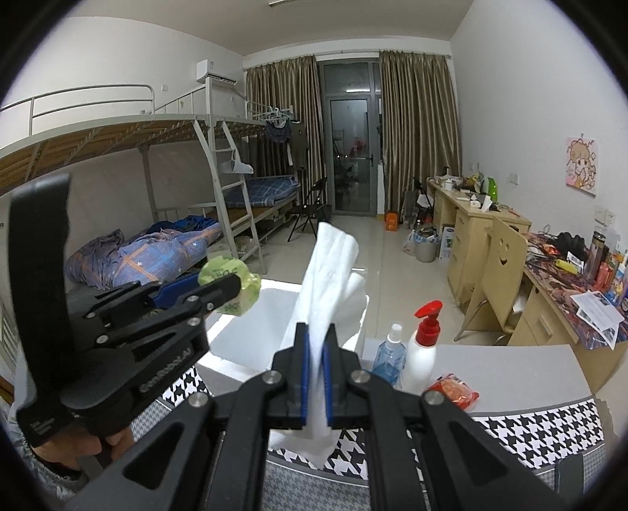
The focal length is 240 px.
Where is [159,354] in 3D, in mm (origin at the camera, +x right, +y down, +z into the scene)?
(-67, 37, 84)

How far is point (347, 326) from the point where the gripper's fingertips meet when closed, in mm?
19

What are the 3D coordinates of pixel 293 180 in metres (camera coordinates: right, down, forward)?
(-0.320, -1.321, 3.469)

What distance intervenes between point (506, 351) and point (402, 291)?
1584 millimetres

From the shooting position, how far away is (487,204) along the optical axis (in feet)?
4.49

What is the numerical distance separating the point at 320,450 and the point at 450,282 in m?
2.09

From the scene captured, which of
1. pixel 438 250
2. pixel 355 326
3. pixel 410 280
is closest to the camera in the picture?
pixel 355 326

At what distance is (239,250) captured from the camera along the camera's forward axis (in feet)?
7.17

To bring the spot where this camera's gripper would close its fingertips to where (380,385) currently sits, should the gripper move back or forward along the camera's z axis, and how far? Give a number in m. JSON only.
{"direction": "back", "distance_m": 0.056}

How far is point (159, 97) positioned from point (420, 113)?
3408 mm

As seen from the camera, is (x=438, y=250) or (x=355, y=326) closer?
(x=355, y=326)

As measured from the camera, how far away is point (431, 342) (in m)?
0.24

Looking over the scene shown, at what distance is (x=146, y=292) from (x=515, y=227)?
6.383 ft

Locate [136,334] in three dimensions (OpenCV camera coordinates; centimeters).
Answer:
(-9.1, 3.4, 9.5)

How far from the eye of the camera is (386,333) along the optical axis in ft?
4.90

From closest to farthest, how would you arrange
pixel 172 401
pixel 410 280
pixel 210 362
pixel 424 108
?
1. pixel 210 362
2. pixel 172 401
3. pixel 410 280
4. pixel 424 108

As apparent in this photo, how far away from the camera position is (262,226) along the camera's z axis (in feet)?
10.17

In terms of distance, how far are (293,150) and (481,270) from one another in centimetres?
282.6

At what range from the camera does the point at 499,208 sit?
5.020 feet

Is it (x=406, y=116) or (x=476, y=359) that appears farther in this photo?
(x=406, y=116)

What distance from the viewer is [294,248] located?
281.1cm

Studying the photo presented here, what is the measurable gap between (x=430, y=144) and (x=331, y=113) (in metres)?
1.59

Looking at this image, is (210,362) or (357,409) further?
(210,362)

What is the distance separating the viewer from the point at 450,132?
266.2 cm

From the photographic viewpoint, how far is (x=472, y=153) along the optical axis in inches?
91.31

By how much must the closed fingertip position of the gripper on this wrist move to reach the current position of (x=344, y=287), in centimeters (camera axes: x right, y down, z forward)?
(1.5, -2.6, 0.1)

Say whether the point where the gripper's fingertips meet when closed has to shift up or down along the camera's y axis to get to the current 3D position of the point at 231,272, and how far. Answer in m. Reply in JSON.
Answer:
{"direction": "up", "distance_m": 0.033}
